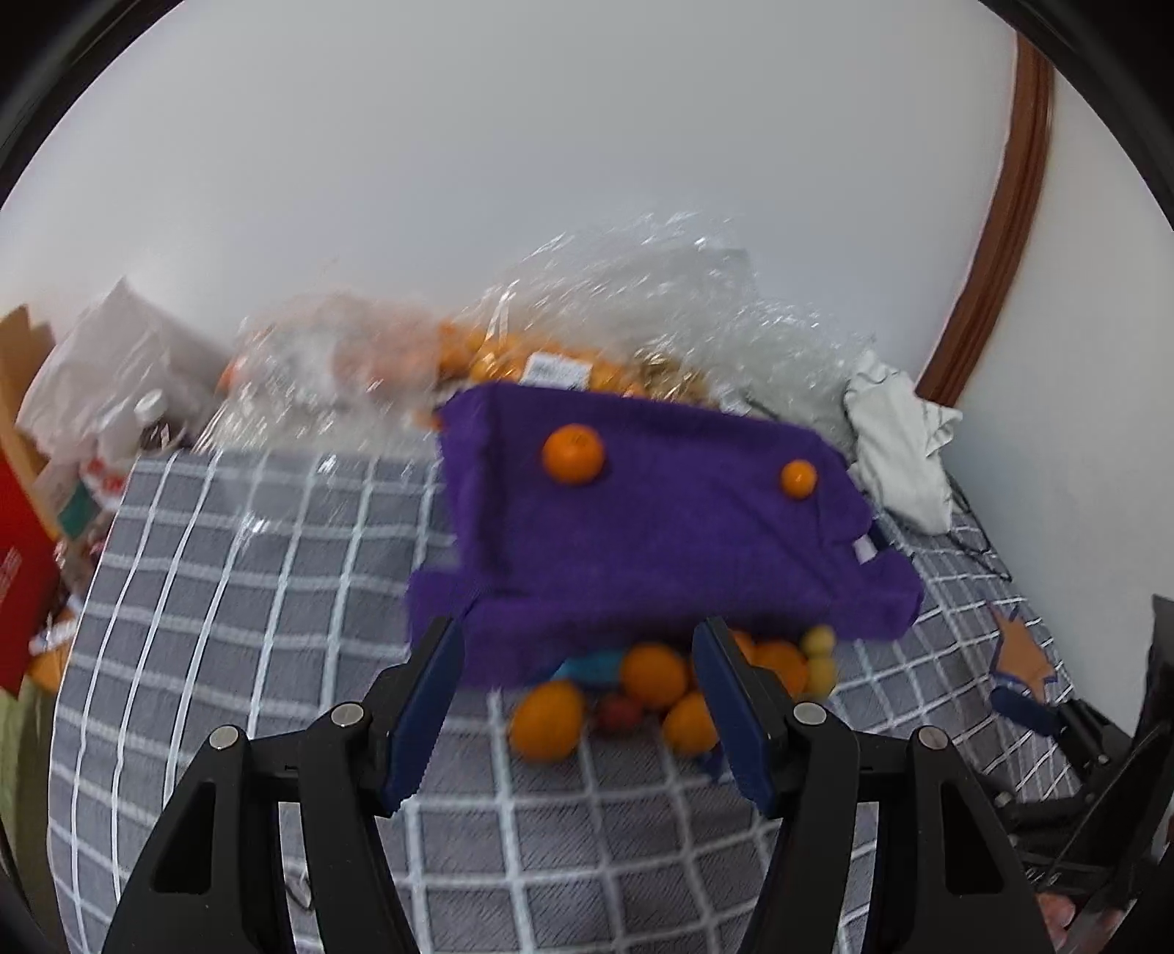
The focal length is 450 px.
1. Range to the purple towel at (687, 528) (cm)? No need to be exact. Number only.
32
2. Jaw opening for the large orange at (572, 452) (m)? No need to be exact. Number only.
0.04
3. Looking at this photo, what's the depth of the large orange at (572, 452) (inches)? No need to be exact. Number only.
12
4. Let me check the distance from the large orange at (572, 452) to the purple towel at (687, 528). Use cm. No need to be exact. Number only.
10
